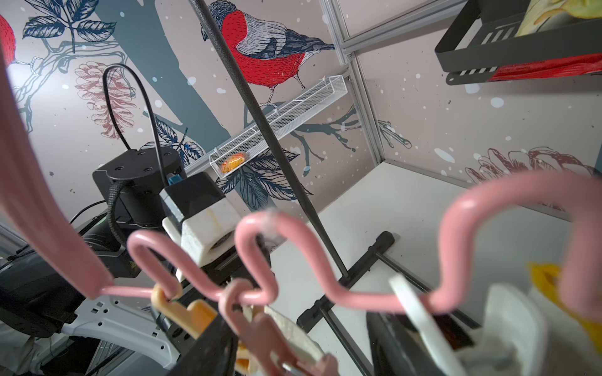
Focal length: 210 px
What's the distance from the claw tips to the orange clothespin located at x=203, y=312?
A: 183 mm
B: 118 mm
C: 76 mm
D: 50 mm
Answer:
D
